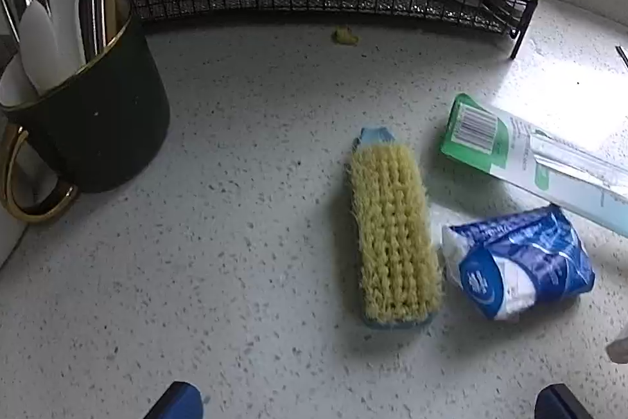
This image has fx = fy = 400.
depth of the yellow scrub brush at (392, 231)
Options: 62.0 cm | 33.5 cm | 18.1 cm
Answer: 18.1 cm
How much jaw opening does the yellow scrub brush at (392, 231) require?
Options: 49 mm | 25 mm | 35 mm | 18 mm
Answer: 35 mm
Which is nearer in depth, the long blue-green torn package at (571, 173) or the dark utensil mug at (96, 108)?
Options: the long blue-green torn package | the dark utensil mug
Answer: the dark utensil mug
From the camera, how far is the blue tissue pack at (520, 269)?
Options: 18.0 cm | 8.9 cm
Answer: 18.0 cm
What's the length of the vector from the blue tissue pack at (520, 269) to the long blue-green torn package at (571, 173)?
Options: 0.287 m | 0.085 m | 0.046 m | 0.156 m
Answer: 0.085 m
